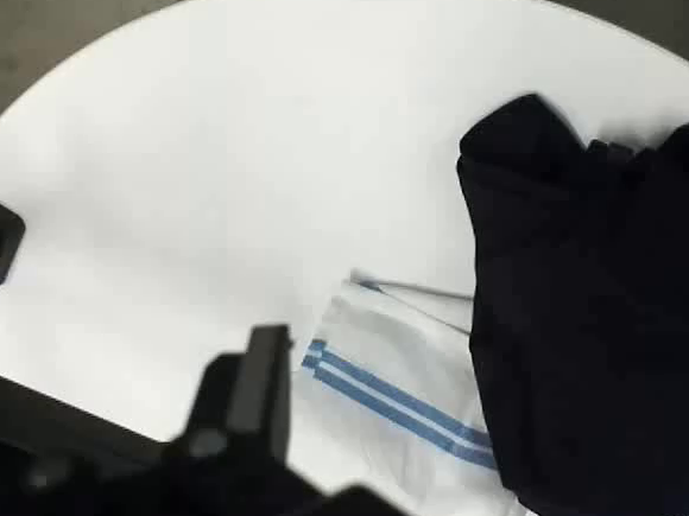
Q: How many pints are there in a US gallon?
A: There are 8 pints in a US gallon.
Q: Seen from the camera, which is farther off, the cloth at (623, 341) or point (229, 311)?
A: Point (229, 311).
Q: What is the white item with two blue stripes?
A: It looks like a cloth, such as a kitchen towel.
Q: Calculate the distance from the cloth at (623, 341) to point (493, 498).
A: 0.181 meters.
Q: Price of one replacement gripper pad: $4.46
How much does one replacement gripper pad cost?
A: $4.46
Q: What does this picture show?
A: A robot gripper is over a white rounded table that holds a dark piece of fabric and a white cloth with blue stripes.
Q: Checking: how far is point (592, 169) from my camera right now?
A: 0.563 meters.
